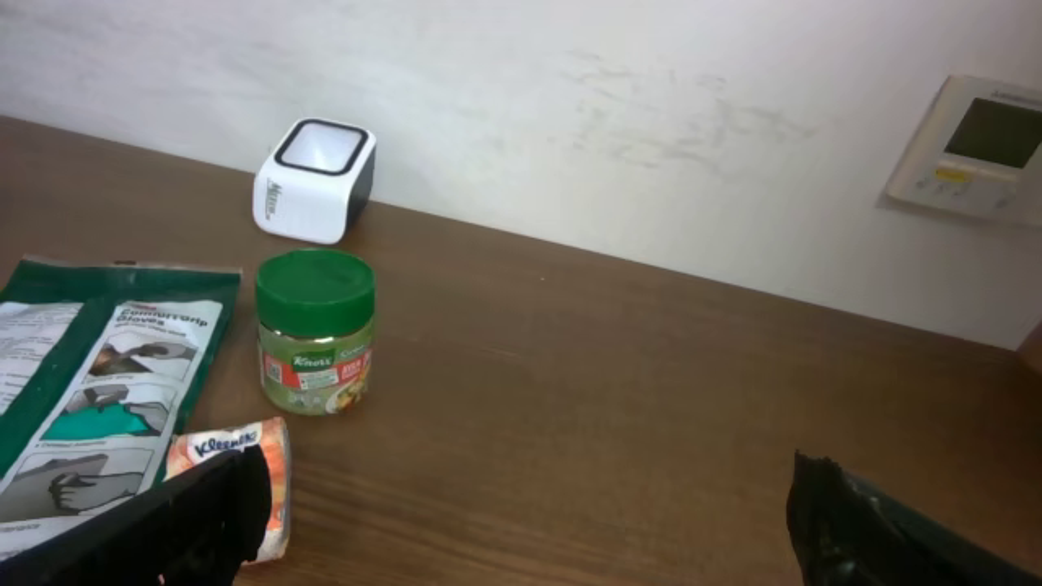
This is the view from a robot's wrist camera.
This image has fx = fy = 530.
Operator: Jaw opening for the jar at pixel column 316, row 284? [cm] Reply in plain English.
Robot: To fit around the jar at pixel column 316, row 284, the fingers should spread 6.2 cm.
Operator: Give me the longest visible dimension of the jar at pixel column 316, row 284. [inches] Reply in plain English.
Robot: The estimate for the length of the jar at pixel column 316, row 284 is 3.9 in.
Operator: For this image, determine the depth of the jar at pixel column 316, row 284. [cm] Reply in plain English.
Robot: Measured from the camera, the jar at pixel column 316, row 284 is 30.2 cm away.
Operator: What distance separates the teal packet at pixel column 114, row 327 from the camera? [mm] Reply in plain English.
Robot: The range from the camera to the teal packet at pixel column 114, row 327 is 335 mm.
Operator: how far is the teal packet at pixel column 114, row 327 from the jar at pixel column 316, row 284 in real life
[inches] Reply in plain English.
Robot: The distance of the jar at pixel column 316, row 284 from the teal packet at pixel column 114, row 327 is about 5.9 in.
